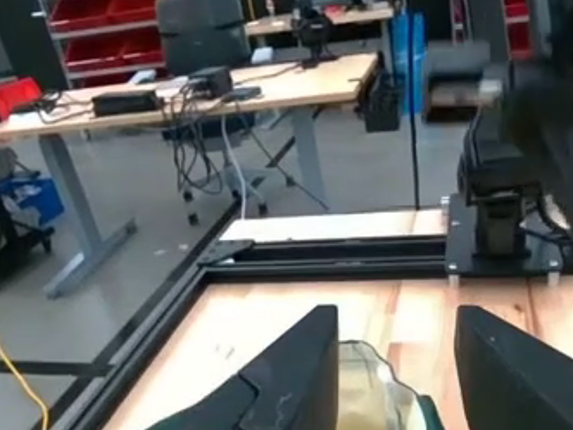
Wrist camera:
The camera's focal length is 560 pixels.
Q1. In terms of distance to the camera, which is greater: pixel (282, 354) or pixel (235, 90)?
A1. pixel (235, 90)

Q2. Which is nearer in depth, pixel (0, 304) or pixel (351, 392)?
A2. pixel (351, 392)

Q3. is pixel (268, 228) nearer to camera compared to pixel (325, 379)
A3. no

